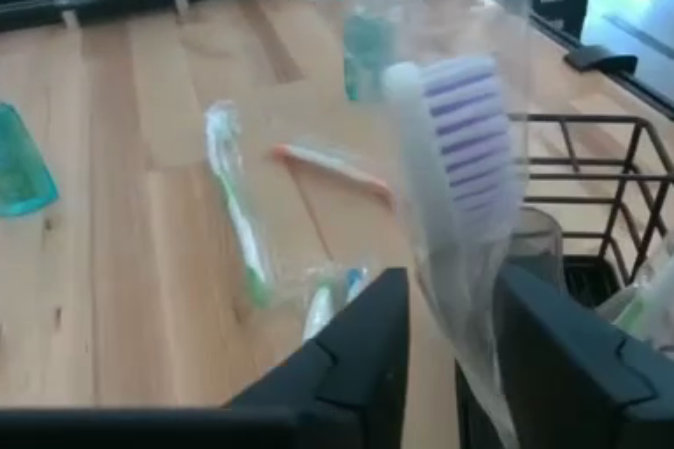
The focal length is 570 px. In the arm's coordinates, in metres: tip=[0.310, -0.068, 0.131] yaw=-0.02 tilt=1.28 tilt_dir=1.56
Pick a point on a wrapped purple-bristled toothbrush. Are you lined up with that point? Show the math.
Wrapped purple-bristled toothbrush: at (453, 149)
Spot straight below the gripper: (456, 281)
Offset right in the picture: about 0.000 m
Offset up in the picture: about 0.006 m
Picture right, in the arm's axes = (cos(yaw), sin(yaw)) = (cos(-0.02), sin(-0.02)) = (1.000, -0.020)
Picture up, in the arm's axes = (-sin(yaw), cos(yaw)) = (0.020, 1.000)
Move = offset right * picture right + offset up * picture up = 0.000 * (1.000, -0.020) + 0.006 * (0.020, 1.000) = (0.000, 0.006) m
Target = tip + move = (0.310, -0.068) + (0.000, 0.006) = (0.310, -0.062) m
Distance to move = sqrt(0.000^2 + 0.006^2) = 0.006 m
Lined up (within 0.02 m)? 0.006 < 0.02, so yes
